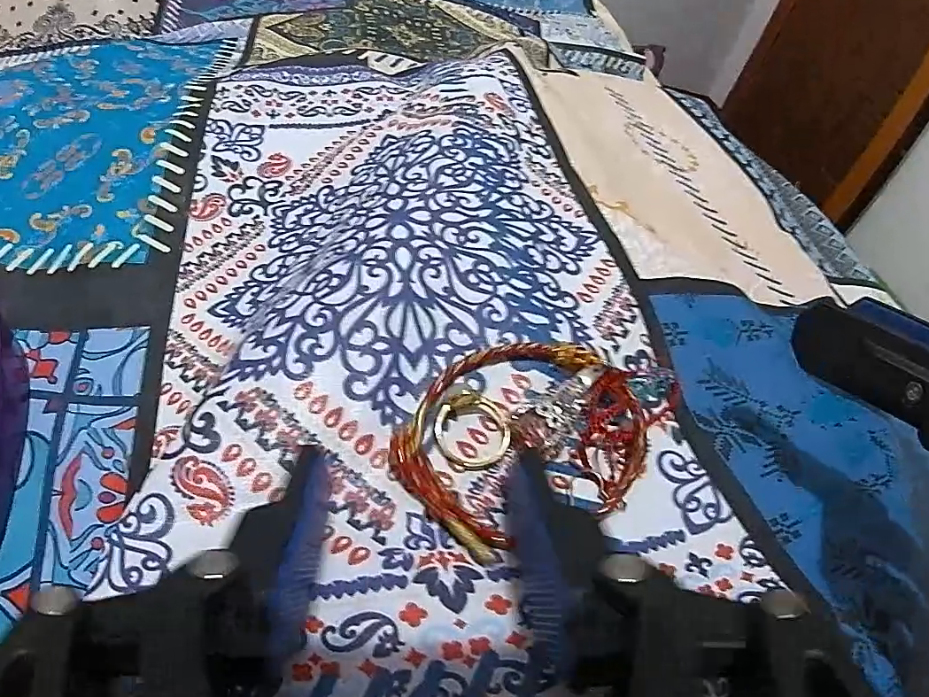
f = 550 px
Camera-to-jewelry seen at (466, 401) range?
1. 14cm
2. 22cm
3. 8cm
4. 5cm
1
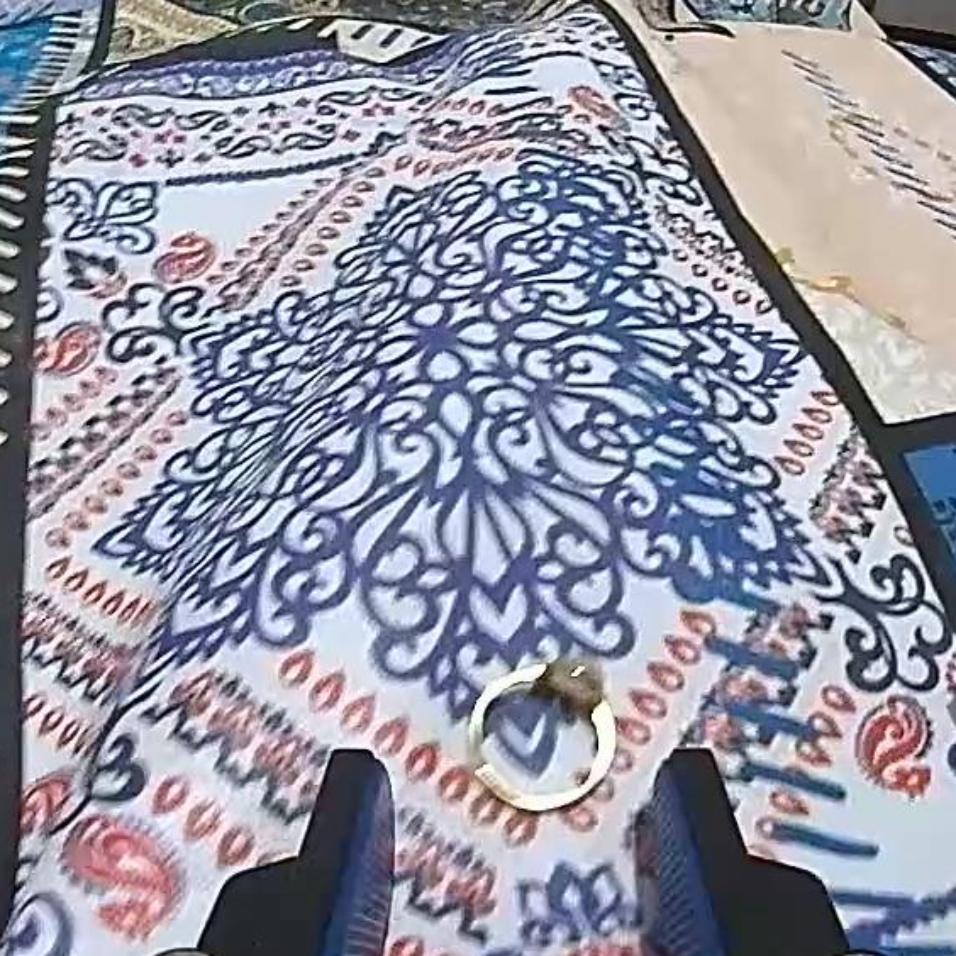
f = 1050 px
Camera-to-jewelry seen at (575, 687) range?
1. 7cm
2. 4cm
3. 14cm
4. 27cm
3
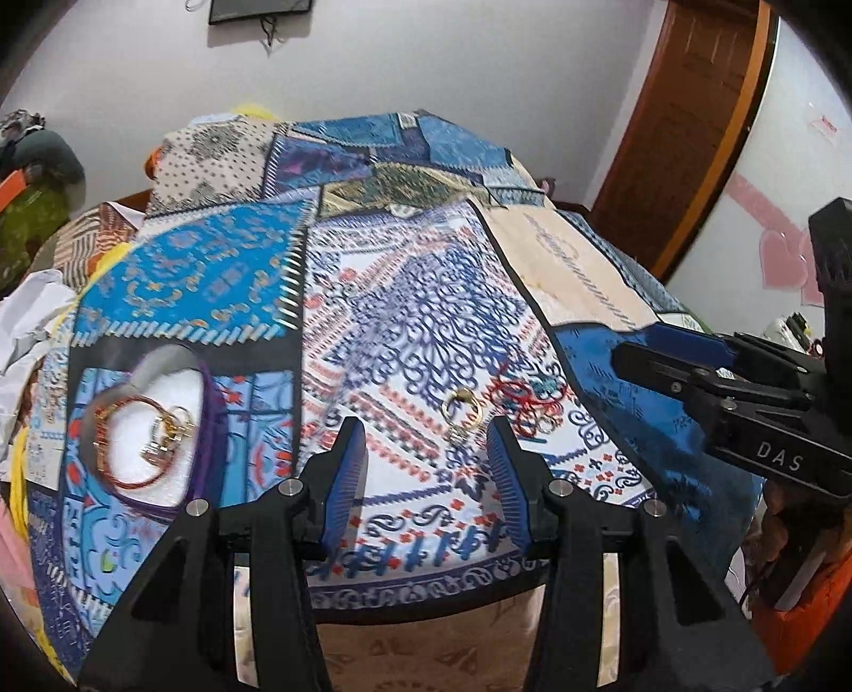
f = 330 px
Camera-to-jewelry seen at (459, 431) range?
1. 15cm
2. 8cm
1
